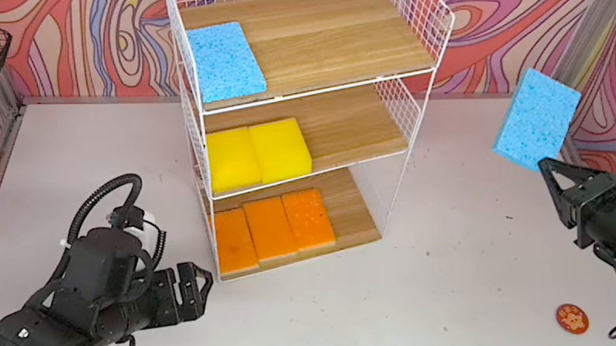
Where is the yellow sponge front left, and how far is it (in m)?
(280, 147), 0.794 m
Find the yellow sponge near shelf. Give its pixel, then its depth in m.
(233, 163), 0.779 m
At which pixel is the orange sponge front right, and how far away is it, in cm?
(308, 214), 101.0 cm
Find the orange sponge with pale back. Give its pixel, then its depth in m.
(238, 255), 0.962 m
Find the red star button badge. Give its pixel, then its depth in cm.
(568, 315), 92.4 cm
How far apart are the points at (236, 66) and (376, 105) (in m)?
0.298
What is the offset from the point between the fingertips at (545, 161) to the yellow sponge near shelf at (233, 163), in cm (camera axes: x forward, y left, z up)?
5.5, 39.9, -0.4
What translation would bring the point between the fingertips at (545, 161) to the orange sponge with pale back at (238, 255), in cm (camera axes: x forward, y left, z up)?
23.8, 40.0, -16.2
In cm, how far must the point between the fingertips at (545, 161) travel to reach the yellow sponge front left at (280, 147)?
34.3
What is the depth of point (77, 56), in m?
1.190
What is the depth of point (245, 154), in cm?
78.8
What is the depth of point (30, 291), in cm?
55.9
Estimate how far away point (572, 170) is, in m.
0.691
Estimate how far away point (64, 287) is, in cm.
55.1
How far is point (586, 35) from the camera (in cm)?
115.3
